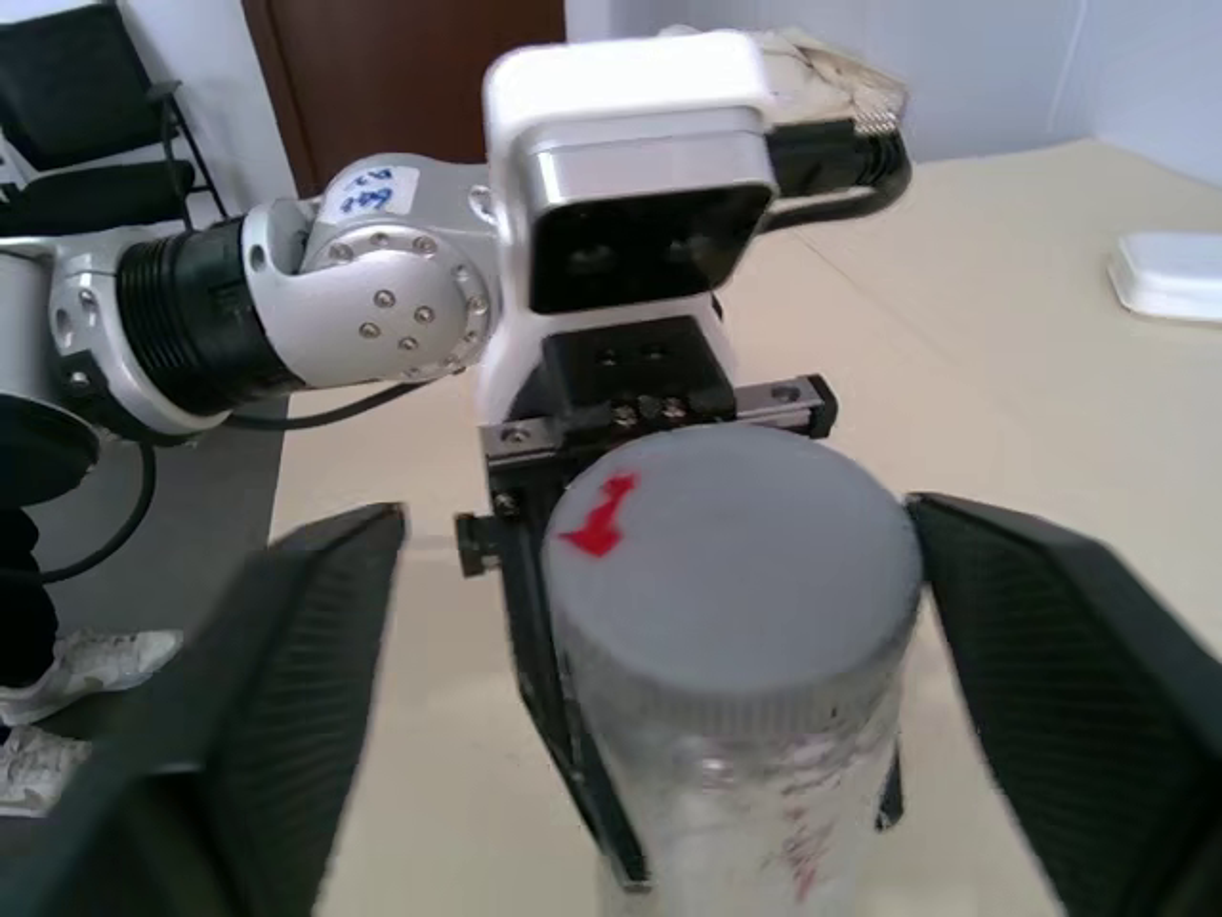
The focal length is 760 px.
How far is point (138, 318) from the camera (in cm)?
21.2
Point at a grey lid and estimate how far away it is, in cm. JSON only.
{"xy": [745, 602], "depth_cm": 8.9}
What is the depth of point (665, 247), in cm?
12.9
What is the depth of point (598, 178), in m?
0.113
